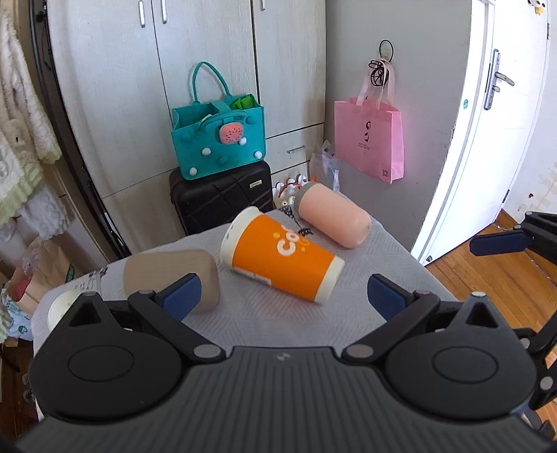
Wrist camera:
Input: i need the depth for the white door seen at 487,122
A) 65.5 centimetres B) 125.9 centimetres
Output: A
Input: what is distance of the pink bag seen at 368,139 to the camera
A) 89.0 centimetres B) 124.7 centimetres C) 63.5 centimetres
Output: A
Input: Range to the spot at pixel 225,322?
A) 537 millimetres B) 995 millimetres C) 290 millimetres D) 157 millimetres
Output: C
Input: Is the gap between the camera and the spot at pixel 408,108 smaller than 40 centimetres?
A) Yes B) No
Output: B
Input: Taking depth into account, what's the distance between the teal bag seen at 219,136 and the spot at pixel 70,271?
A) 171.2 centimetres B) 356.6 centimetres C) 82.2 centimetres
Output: C
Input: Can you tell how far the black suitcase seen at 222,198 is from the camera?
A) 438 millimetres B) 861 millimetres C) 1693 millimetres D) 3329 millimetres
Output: B
